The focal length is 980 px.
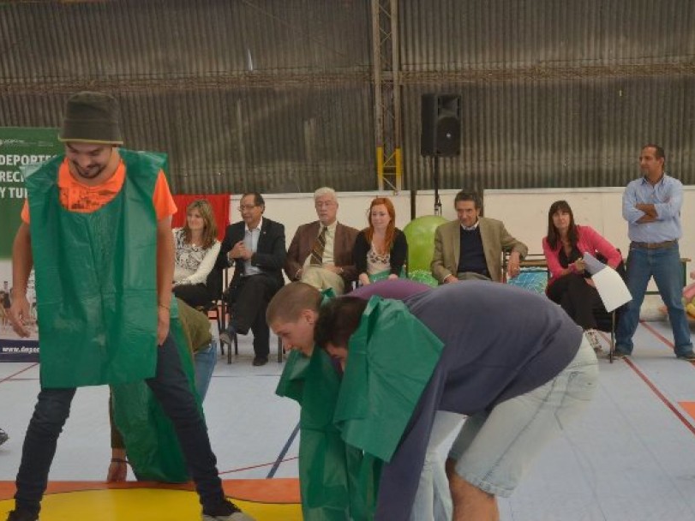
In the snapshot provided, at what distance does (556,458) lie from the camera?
407 cm

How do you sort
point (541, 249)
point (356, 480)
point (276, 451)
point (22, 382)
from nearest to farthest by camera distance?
1. point (356, 480)
2. point (276, 451)
3. point (22, 382)
4. point (541, 249)

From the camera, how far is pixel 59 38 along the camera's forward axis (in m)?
9.83

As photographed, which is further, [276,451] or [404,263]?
[404,263]

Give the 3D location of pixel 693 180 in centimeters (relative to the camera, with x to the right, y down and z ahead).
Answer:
(346, -80, 982)

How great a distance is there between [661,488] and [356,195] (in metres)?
6.30

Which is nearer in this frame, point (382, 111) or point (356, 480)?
point (356, 480)

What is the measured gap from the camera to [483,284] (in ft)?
7.89

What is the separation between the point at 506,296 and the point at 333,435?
618 millimetres

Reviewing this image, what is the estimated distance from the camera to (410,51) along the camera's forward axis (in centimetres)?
963

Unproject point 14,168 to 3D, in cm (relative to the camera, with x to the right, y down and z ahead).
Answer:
(-213, -59, 626)

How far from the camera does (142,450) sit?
3416mm

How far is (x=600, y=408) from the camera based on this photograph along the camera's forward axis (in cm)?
494

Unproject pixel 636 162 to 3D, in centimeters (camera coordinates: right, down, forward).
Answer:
(290, -99, 986)

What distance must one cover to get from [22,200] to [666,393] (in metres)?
4.10

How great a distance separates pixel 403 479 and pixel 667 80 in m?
8.43

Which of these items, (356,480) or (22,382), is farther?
(22,382)

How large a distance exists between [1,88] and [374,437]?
349 inches

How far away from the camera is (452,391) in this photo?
2302mm

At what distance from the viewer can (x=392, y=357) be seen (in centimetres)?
215

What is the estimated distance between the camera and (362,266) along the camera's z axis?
6332 millimetres

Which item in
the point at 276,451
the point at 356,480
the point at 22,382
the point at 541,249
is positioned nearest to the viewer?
the point at 356,480

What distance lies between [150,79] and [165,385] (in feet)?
24.1
